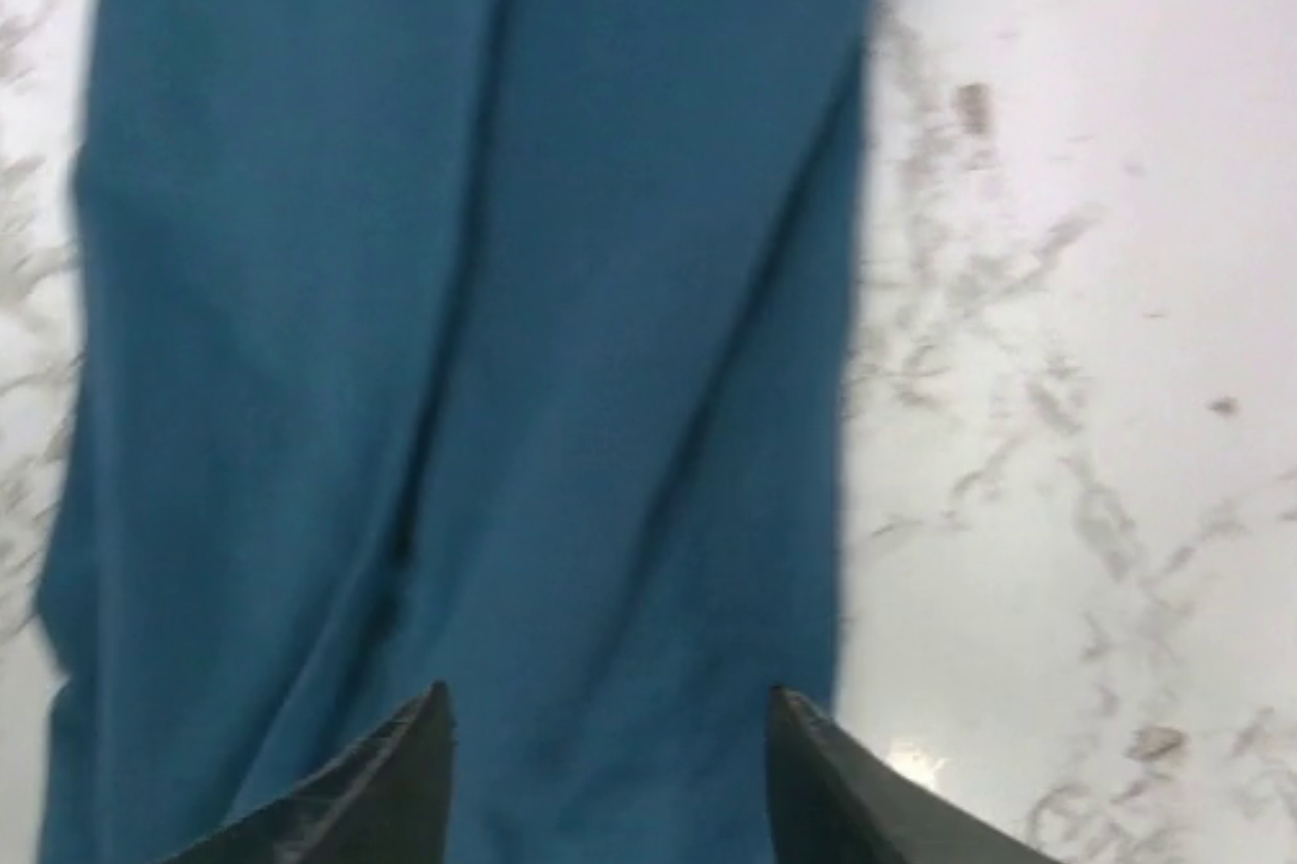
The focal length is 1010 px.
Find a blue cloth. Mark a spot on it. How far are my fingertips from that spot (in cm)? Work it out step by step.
Where the fingertips would meet: pixel (606, 716), depth ≈ 14.9 cm
Blue cloth: pixel (465, 243), depth ≈ 25.7 cm
Forward = object depth − fingertip depth = 25.7 − 14.9 = 10.8 cm
Right of the fingertips ≈ -3.7 cm
Down from the fingertips ≈ -10.5 cm
Straight-line distance = √(forward² + right² + down²) = √(10.8² + (-3.7)² + (-10.5)²) = 15.5 cm
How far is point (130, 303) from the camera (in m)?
0.269
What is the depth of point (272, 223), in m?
0.265
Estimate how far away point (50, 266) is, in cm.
28.1
